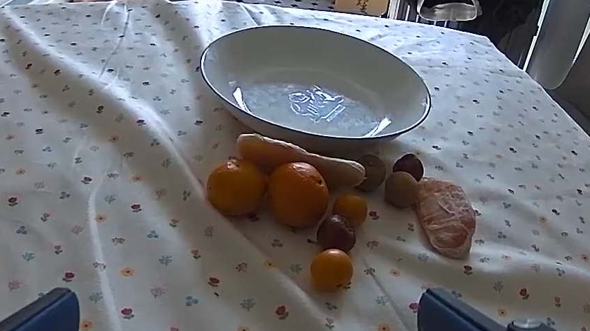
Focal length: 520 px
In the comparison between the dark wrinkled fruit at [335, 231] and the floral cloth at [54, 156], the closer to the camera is the dark wrinkled fruit.
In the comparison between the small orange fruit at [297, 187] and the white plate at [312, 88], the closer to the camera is the small orange fruit.
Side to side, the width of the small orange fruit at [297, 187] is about 37mm.
